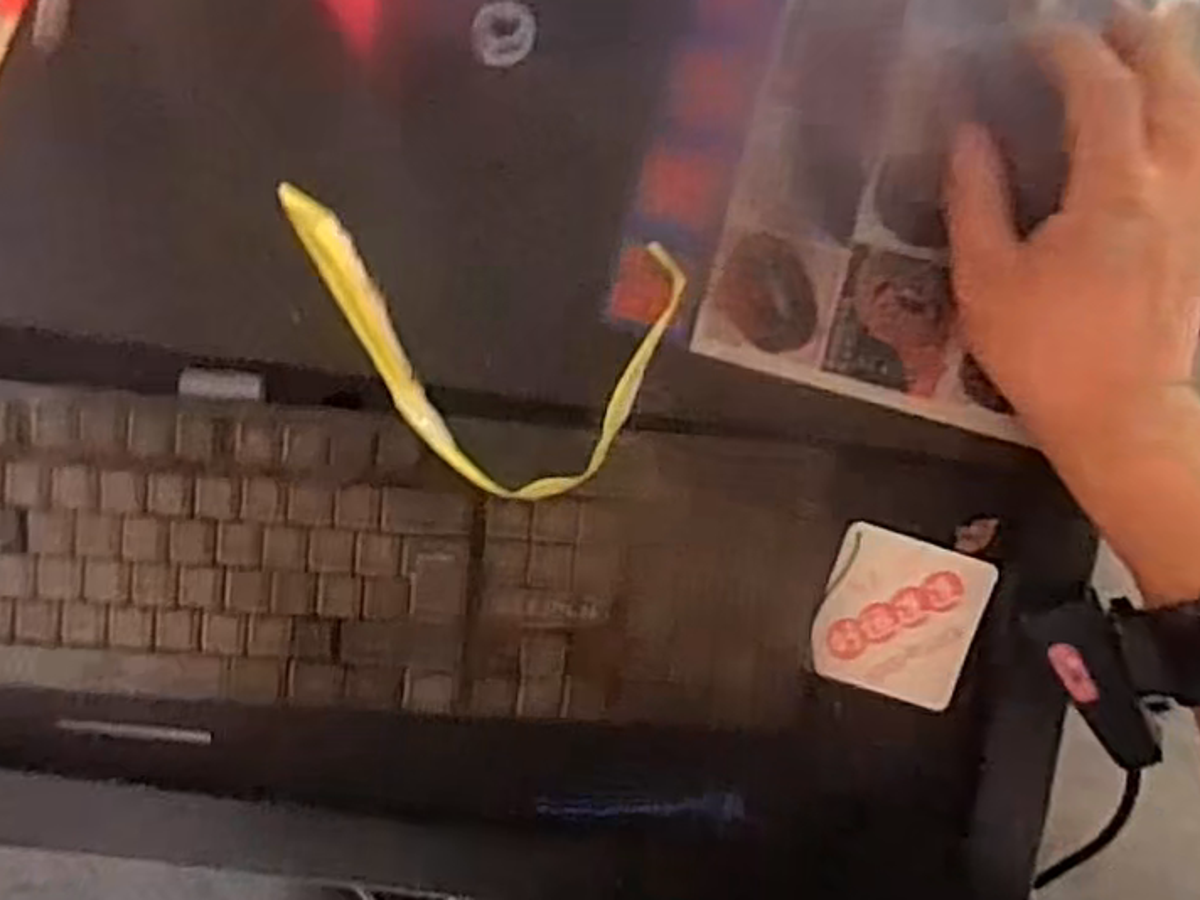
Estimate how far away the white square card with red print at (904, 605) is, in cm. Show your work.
Edge pixels: (930, 542), (878, 695)
Actual span ≈ 7.0 cm
Span in pixels = √((930 - 878)² + (695 - 542)²) = 162 px
Focal length ≈ 1030 px
Depth = focal length · actual span / span in pixels = 1030 · 7.0 / 162 = 44.5 cm
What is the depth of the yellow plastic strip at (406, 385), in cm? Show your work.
Edge pixels: (283, 214), (687, 280)
Actual span ≈ 16.3 cm
Span in pixels = √((687 - 283)² + (280 - 214)²) = 409 px
Depth = focal length · actual span / span in pixels = 1030 · 16.3 / 409 = 41.0 cm
